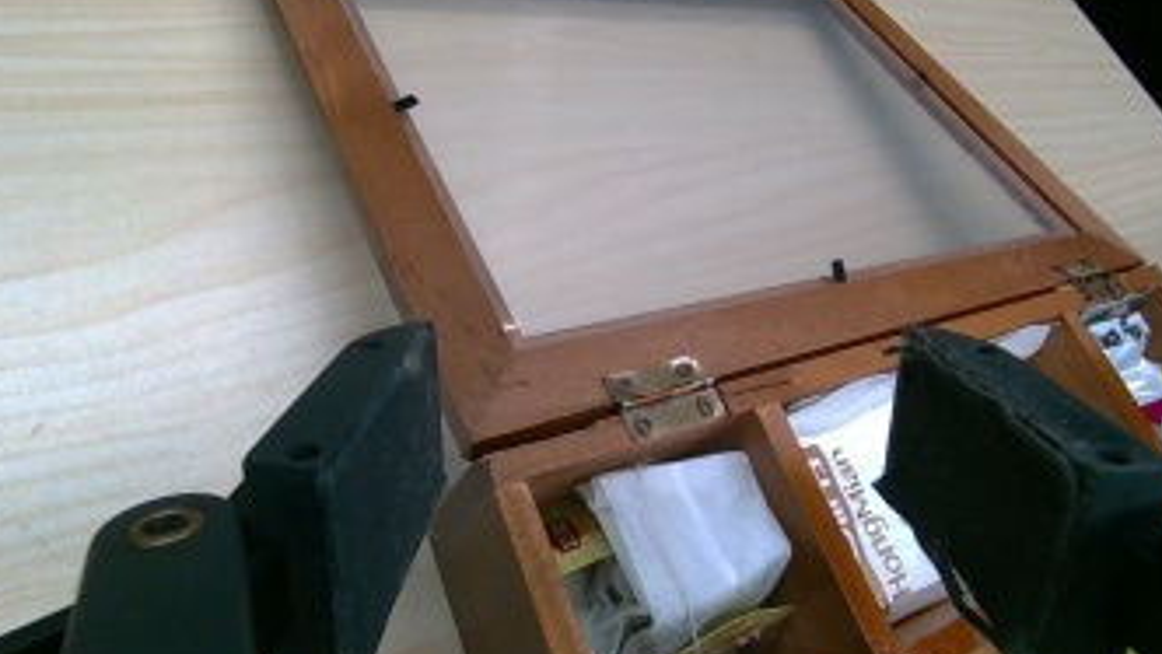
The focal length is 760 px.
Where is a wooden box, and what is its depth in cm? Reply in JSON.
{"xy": [680, 89], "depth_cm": 29.3}
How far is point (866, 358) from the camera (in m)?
0.188
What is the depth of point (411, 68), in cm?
24.2
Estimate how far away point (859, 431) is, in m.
0.197
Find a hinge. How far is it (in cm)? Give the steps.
Pixel: (663, 393)
Endpoints: (658, 366), (674, 431)
Size in pixels = √((674 - 658)² + (431 - 366)²) = 67 px
Real size ≈ 1.5 cm
Distance from the camera = focal length · real size / size in pixels = 760 · 1.5 / 67 = 17.0 cm
